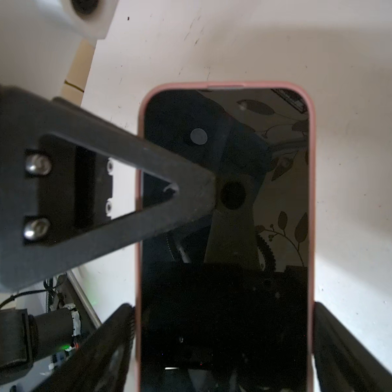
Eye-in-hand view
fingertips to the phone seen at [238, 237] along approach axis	0.5in
